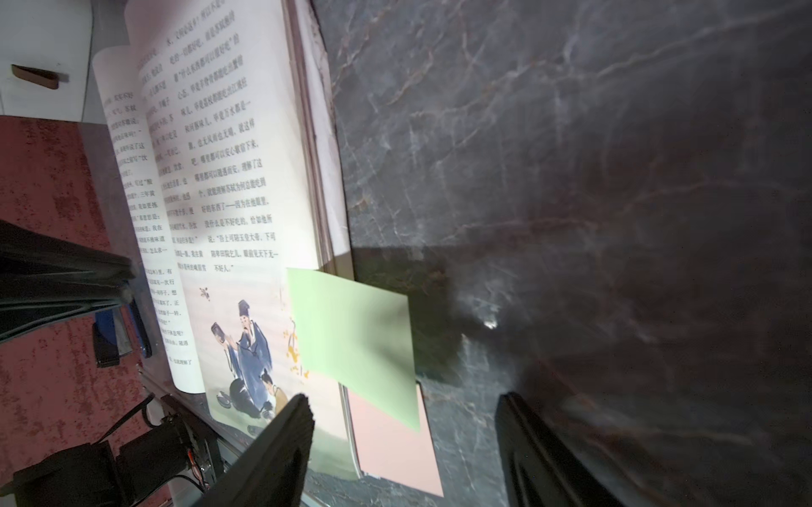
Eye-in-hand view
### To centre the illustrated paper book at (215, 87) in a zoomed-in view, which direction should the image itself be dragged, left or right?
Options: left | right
right

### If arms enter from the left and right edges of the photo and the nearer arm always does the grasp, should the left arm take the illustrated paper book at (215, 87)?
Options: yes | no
yes

